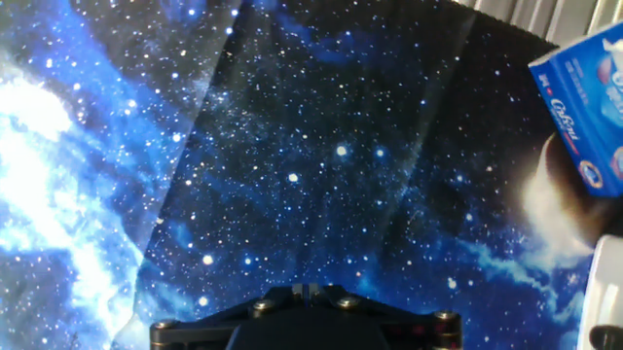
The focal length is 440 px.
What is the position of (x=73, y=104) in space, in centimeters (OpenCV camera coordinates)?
(-21.6, -5.5, 42.7)

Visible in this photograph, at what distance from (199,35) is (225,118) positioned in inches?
3.10

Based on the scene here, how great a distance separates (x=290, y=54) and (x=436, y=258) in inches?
9.19

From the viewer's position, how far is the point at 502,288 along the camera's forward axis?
44.1 cm

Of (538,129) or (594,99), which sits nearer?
(594,99)

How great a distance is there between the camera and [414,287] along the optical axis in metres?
0.44

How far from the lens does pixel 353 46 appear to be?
1.433 ft

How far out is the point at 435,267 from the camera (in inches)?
17.26

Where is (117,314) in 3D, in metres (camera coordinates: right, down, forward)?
(-0.177, 0.135, 0.426)

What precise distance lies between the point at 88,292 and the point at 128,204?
0.283 ft

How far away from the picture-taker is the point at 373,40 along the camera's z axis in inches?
17.22

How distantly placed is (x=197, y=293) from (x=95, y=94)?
20.2cm

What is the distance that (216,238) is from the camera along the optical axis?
43.0 cm

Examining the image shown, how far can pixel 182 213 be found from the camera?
429mm

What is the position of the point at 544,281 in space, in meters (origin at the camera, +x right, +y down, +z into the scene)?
(0.216, 0.109, 0.442)

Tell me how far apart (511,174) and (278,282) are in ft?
0.78

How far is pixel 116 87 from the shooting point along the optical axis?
0.43 m

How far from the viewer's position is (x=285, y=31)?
435mm

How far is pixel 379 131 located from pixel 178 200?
0.20 metres
